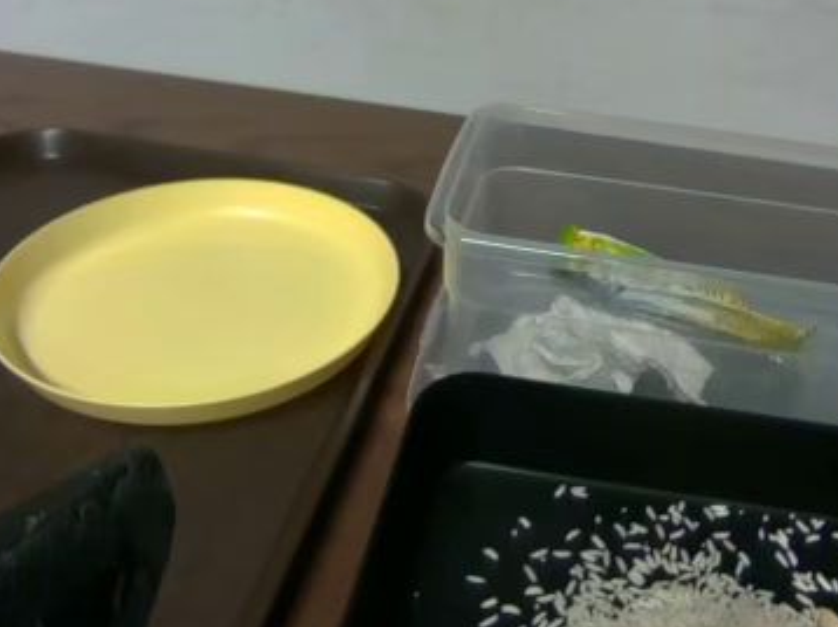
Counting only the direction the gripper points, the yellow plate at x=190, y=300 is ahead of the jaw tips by 0.254 metres.
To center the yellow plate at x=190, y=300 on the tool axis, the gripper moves 0.170 metres to the left and 0.116 metres down.
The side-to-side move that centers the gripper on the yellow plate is 0.170 metres to the left.
